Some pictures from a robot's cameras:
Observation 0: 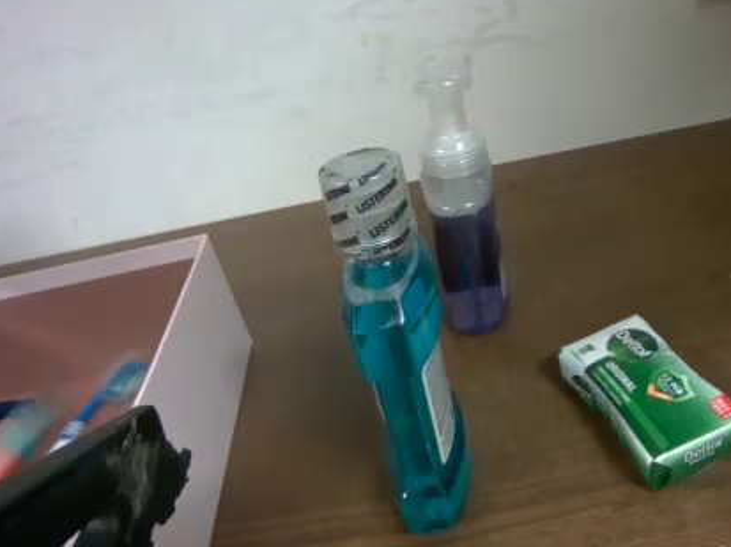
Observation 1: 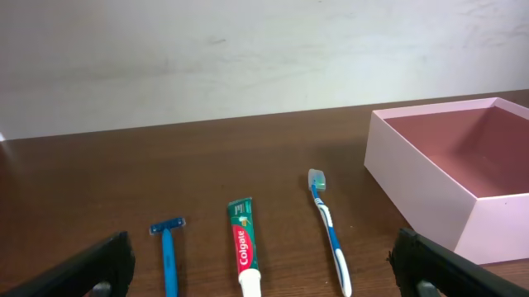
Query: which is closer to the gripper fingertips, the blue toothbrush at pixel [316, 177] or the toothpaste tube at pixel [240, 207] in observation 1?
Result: toothpaste tube
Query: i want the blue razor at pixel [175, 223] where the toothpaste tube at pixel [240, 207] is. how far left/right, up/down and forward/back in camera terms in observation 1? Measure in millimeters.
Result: right by 80, then up by 21, then back by 5
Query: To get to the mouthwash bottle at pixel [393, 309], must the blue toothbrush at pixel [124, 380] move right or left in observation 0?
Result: right
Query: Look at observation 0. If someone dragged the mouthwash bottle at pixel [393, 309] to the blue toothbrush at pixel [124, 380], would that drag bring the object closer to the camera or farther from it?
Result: farther
